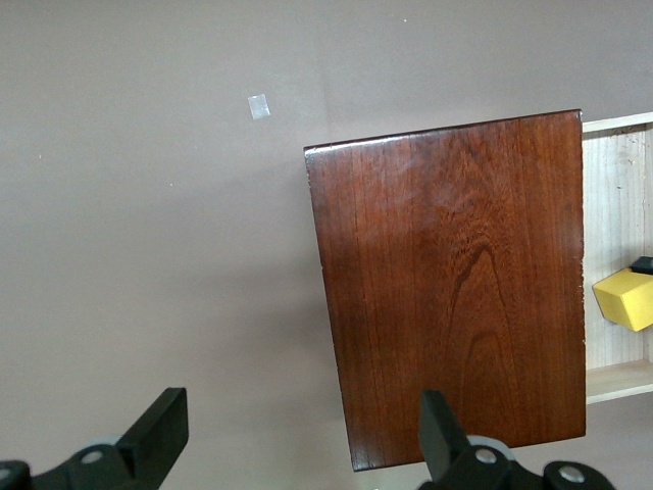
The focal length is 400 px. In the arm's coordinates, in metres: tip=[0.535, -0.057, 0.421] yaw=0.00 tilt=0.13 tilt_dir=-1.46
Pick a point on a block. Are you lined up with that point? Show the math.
Block: pixel (624, 295)
Going straight down, the gripper lands at: (317, 228)
Gap right in the picture: about 0.349 m
Gap up in the picture: about -0.060 m
Picture right, in the arm's axes = (cos(yaw), sin(yaw)) = (cos(0.00), sin(0.00)) = (1.000, 0.000)
Picture up, in the arm's axes = (-sin(yaw), cos(yaw)) = (0.000, 1.000)
Move = gap right * picture right + gap up * picture up = 0.349 * (1.000, 0.000) + (-0.060) * (0.000, 1.000) = (0.349, -0.060) m
New position = tip + move = (0.535, -0.057) + (0.349, -0.060) = (0.884, -0.117) m
Length of the move = sqrt(0.349^2 + (-0.060)^2) = 0.354 m
Lined up (within 0.02 m)? 0.354 >= 0.02, so no
